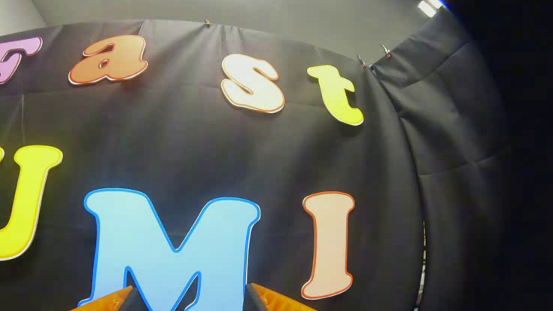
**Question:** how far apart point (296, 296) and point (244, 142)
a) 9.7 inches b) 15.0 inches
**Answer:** b)

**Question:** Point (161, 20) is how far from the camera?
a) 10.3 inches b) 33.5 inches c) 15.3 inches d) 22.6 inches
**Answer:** d)

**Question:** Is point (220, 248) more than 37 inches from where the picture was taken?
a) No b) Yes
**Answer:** a)

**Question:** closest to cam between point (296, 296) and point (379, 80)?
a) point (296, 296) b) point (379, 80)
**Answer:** a)

